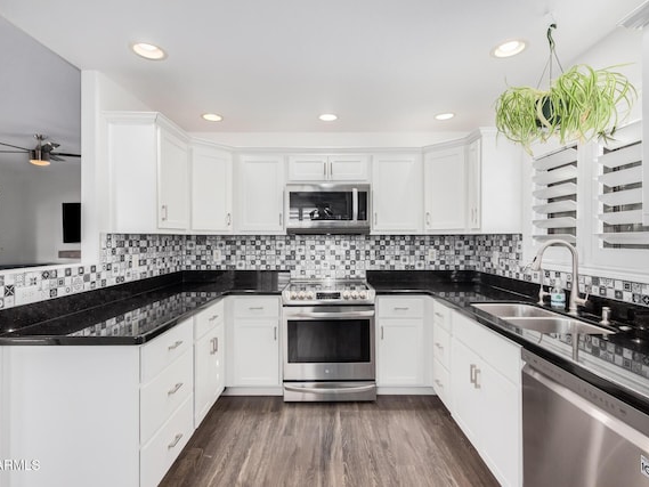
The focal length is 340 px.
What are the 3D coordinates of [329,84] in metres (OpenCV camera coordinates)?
(0.03, -1.06, 2.30)

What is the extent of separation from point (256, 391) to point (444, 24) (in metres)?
2.85

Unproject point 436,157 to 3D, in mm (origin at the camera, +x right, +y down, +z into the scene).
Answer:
(980, -751, 3013)

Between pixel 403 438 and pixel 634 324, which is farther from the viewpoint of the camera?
pixel 403 438

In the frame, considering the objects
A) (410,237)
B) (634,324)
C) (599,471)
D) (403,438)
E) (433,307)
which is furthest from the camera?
(410,237)

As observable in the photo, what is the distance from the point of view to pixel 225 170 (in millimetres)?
3067

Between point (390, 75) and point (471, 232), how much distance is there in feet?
4.56

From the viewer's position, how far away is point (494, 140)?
2.62m

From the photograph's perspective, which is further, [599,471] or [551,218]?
[551,218]

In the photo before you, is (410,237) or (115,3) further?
(410,237)

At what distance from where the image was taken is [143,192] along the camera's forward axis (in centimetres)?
225

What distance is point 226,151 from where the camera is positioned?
3080 millimetres

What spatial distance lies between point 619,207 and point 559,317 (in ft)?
2.19

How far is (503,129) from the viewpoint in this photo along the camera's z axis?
61.8 inches

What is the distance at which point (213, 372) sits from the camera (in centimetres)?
252

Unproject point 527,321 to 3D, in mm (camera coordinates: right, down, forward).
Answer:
(1201, 459, 2033)

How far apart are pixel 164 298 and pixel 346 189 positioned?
1691 millimetres

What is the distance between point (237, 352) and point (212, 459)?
0.84m

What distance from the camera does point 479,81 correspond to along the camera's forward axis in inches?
89.7

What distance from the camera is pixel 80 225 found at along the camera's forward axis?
208 cm

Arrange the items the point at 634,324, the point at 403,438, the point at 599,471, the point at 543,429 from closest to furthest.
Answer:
the point at 599,471
the point at 543,429
the point at 634,324
the point at 403,438

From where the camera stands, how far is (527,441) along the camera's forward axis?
1475 mm

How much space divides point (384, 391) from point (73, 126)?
113 inches
